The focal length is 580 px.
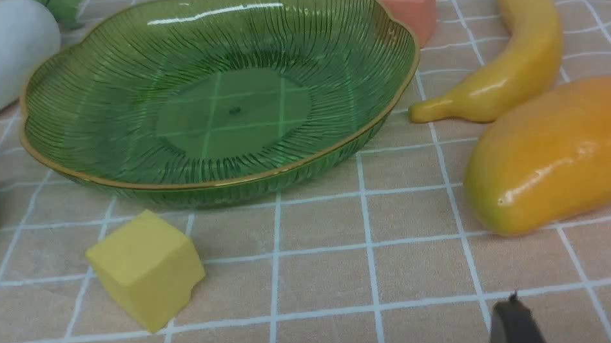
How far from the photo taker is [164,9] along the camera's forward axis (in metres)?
0.455

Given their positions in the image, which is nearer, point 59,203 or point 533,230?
point 533,230

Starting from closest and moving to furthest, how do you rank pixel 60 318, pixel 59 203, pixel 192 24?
pixel 60 318 → pixel 59 203 → pixel 192 24

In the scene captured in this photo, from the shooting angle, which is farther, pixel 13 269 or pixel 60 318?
pixel 13 269

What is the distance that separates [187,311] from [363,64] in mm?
217

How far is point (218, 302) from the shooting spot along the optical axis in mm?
275

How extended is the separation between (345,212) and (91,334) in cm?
13.6

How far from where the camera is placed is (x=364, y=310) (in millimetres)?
259

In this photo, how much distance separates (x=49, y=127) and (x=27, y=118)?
18 millimetres

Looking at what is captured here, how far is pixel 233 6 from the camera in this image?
459 millimetres

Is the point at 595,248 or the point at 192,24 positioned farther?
the point at 192,24

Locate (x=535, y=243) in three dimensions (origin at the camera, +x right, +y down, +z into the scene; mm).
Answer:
(110, 34, 272)

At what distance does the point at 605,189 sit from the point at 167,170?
9.46 inches

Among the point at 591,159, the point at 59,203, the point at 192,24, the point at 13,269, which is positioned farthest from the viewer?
the point at 192,24

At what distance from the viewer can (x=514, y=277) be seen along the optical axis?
25.9cm

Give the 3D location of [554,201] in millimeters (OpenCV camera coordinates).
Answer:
(110, 13, 252)

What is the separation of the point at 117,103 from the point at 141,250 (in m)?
0.187

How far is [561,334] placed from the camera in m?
0.233

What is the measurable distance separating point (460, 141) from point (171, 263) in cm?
18.1

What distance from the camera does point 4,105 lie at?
0.438 meters

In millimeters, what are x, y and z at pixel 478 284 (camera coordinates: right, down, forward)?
(79, 52, 259)

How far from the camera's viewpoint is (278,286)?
0.910 feet

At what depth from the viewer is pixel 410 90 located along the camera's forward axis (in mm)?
394
